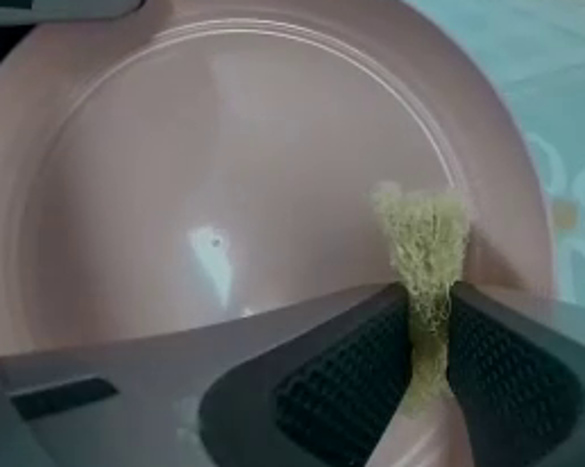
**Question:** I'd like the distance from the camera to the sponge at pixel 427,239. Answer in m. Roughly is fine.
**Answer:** 0.11 m

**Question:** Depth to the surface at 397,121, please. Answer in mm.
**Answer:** 148 mm

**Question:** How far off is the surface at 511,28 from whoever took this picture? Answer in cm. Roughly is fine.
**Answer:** 32 cm

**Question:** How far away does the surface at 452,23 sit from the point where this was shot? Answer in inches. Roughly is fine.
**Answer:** 14 in

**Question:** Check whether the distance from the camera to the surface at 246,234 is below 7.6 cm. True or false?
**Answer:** false

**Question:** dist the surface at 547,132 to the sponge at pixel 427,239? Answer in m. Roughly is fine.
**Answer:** 0.19 m

